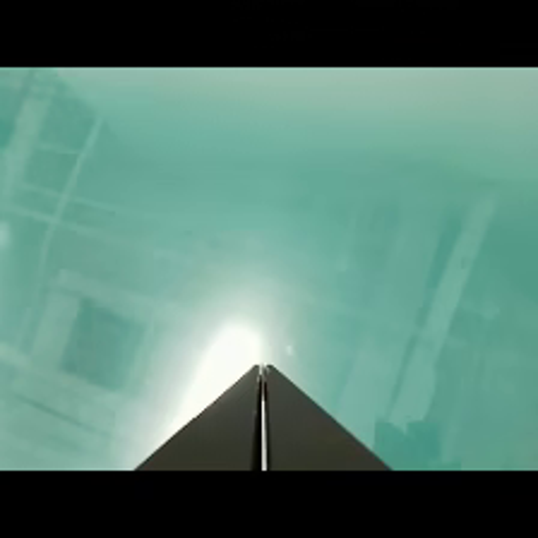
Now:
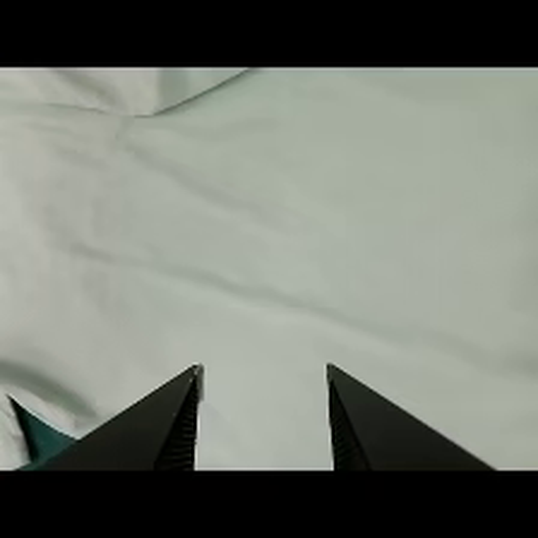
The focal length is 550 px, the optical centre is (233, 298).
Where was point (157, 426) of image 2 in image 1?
on the gripper
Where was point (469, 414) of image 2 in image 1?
out of view
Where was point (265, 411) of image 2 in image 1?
out of view
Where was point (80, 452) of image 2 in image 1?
on the gripper
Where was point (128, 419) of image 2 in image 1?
on the gripper
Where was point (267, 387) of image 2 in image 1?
out of view
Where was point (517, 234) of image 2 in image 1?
out of view
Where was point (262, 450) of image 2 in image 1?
out of view
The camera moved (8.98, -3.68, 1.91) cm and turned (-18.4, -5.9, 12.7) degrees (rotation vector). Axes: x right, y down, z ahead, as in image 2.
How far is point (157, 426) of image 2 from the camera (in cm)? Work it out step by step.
In image 1: it moves with the camera, so can't triangulate
Depth: about 12.4 cm
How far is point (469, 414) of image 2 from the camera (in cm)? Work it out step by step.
In image 1: out of view, so can't triangulate
Depth: about 32.1 cm
